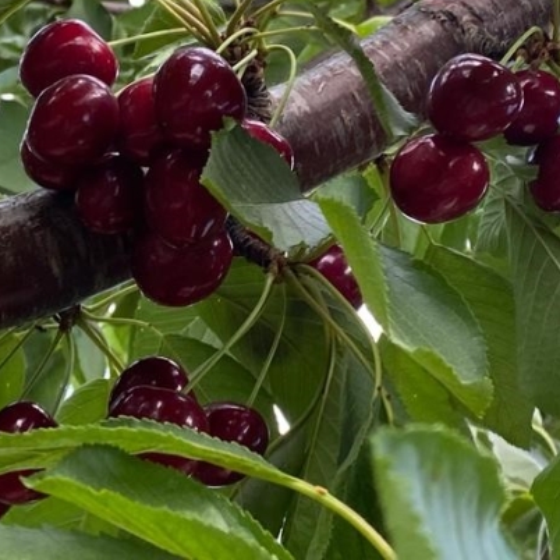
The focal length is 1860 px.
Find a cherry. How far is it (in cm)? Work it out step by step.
Location: (197, 96)
Endpoints: (183, 145), (211, 50)
Span in pixels = sqrt((211 - 183)^2 + (145 - 50)^2) = 99 px
Physical span: about 2.4 cm
Depth = focal length * physical span / span in pixels = 1860 * 2.4 / 99 = 45.1 cm
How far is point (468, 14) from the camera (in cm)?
53.3
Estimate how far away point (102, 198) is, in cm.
45.9
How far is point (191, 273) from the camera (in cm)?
46.4
